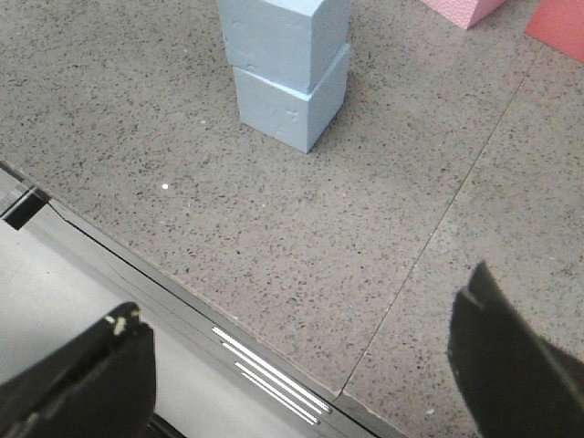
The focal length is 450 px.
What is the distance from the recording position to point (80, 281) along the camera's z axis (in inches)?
47.73

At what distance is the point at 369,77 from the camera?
0.376 metres

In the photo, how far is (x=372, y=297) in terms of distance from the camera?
0.287 meters

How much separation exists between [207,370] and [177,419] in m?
0.124

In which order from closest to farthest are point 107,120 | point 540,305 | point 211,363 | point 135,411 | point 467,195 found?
point 135,411 → point 540,305 → point 467,195 → point 107,120 → point 211,363

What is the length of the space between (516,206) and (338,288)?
14.1 cm

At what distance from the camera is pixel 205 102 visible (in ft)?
1.191

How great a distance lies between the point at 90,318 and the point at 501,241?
1112 mm

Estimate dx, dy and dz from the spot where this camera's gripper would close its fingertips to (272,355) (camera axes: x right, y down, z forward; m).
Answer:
(-0.013, 0.059, 0.162)

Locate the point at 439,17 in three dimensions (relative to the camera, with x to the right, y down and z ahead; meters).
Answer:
(0.136, -0.173, 0.411)

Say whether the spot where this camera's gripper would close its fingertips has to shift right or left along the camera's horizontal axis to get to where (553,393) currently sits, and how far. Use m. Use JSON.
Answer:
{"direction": "right", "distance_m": 0.040}

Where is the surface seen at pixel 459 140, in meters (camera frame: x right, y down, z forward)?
(0.130, -0.052, 0.346)

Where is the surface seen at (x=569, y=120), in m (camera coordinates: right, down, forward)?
(0.220, -0.068, 0.355)

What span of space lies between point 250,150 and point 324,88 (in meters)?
0.076

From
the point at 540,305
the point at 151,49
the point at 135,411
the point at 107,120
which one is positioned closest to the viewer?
the point at 135,411

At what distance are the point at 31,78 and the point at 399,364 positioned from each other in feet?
1.178

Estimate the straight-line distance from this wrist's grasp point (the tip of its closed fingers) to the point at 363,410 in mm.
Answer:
173

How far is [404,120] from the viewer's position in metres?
0.354

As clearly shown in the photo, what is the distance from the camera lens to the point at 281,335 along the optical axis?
276 millimetres

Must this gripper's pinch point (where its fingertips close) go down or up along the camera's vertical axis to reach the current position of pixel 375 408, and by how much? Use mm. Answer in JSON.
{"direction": "down", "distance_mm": 81}

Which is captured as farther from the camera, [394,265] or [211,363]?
[211,363]

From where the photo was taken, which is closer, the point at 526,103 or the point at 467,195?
the point at 467,195

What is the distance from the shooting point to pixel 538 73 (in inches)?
14.90

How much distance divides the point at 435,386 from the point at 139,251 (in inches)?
8.00

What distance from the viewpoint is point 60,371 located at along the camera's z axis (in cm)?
8.1

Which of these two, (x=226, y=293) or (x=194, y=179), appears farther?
(x=194, y=179)

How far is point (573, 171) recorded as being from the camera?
332mm
